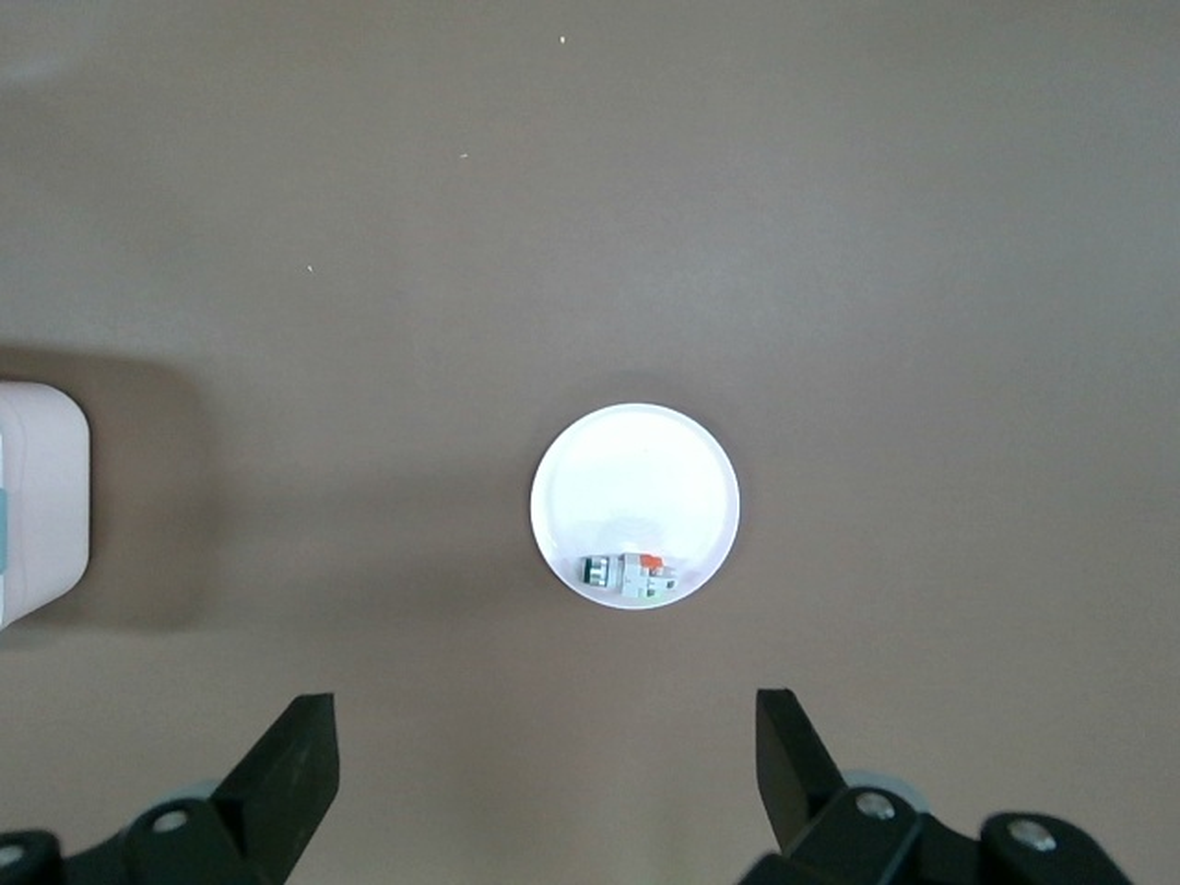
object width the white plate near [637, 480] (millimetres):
184
